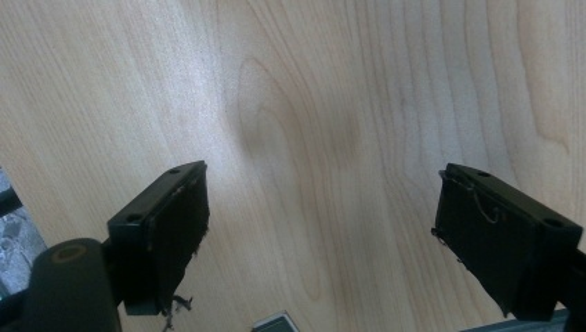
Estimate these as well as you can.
1. At what distance from the camera does the spot at pixel column 188, row 245 appear?
Options: 8.3 cm | 19.4 cm | 12.7 cm | 5.4 cm
8.3 cm
2. Please compare the spot at pixel column 516, row 223 and the spot at pixel column 257, row 213 and say which is nearer to the camera.
Options: the spot at pixel column 516, row 223 | the spot at pixel column 257, row 213
the spot at pixel column 516, row 223
3. depth of the spot at pixel column 210, row 184
Options: 1.8 cm | 7.1 cm | 3.6 cm | 14.1 cm
14.1 cm
4. Is the gap between the camera and the spot at pixel column 301, row 72 smaller than 7.3 cm?
Options: No | Yes
No
5. Depth to the spot at pixel column 326, row 168, please.
Options: 6.6 cm | 3.1 cm | 14.0 cm
14.0 cm
6. Estimate depth: the spot at pixel column 517, row 65.
Options: 8.1 cm | 12.9 cm | 20.4 cm | 32.4 cm
12.9 cm
